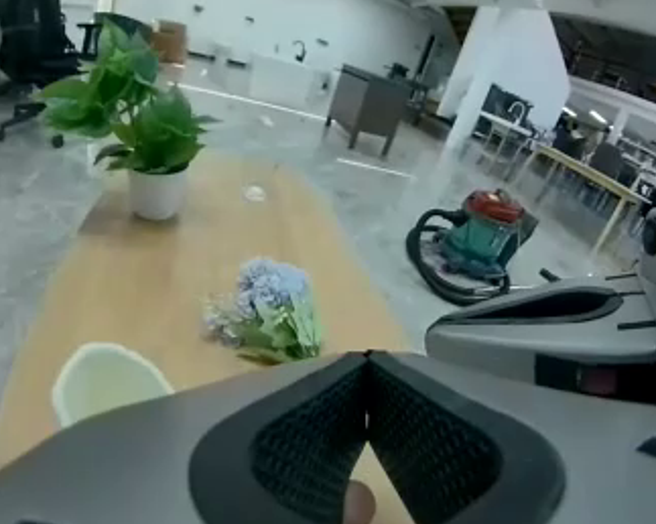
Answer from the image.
Q1. In the actual world, the potted plant @ (137, 133) is how far from pixel (541, 277) in metres? A rough figure will do.
A1. 2.3 m.

Q2. How far is the potted plant @ (137, 133) from me, looking through this camera in metres? A rough figure will do.
A2. 0.4 m.

Q3. Would you say pixel (543, 202) lies more than 2 m from where the camera is?
A3. Yes.

